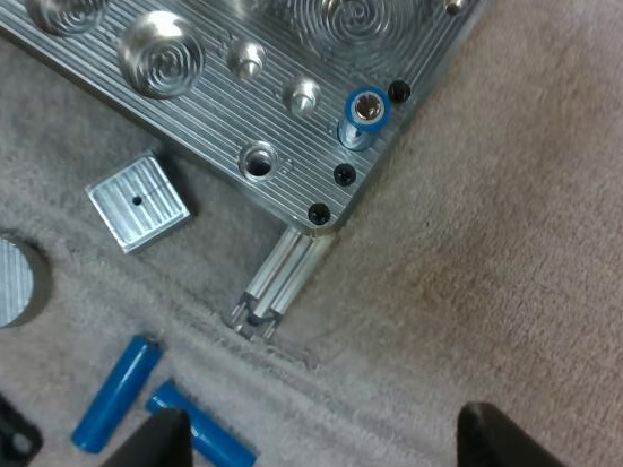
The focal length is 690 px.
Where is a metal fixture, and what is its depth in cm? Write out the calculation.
Pixel: (137, 201)
Edges: (118, 172), (159, 236)
Size in pixels = sqrt((159 - 118)^2 + (236 - 172)^2) = 76 px
True size ≈ 3.9 cm
Distance = focal length * true size / size in pixels = 690 * 3.9 / 76 = 35.4 cm
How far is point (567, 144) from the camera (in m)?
0.379
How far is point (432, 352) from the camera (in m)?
0.379
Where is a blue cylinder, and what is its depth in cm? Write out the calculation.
Pixel: (135, 365)
Edges: (82, 449), (152, 339)
Size in pixels = sqrt((152 - 82)^2 + (449 - 339)^2) = 130 px
True size ≈ 6.7 cm
Distance = focal length * true size / size in pixels = 690 * 6.7 / 130 = 35.6 cm
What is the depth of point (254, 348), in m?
0.377
